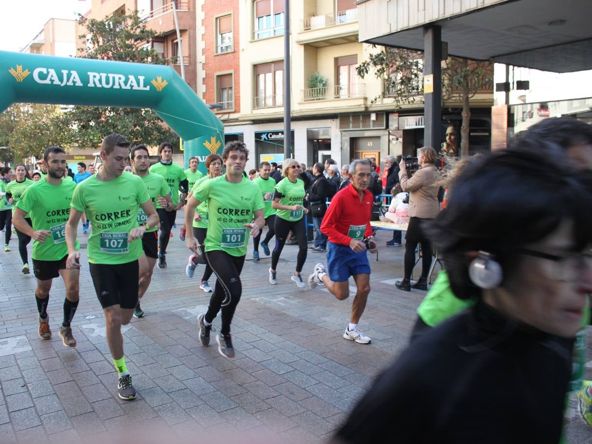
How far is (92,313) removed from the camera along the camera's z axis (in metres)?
6.65

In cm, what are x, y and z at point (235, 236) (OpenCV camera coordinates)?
(-58, 13, 515)

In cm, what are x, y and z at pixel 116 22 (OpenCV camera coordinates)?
(-937, -1040, 2799)

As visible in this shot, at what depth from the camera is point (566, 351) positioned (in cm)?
117

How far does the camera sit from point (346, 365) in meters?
4.80

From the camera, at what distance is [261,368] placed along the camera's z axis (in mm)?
4729

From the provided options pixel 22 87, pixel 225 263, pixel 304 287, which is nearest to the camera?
pixel 225 263

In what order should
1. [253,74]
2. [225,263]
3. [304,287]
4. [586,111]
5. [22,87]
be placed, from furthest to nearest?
[253,74] → [22,87] → [586,111] → [304,287] → [225,263]

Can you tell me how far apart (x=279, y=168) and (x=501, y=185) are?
17214mm

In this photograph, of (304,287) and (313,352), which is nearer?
(313,352)

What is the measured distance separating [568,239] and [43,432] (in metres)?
3.61

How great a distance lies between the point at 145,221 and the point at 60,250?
96.7 inches

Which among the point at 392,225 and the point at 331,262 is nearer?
the point at 331,262

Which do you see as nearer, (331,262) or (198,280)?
(331,262)

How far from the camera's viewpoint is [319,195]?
448 inches

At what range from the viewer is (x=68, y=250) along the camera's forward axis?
14.7ft

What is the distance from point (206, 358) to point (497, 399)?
14.0 feet

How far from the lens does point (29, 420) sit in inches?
148

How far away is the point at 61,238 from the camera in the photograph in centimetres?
552

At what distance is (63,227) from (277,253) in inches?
144

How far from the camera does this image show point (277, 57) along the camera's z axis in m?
27.3

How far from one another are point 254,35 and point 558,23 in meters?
21.6

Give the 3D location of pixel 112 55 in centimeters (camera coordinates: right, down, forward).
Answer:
(-963, -872, 2804)
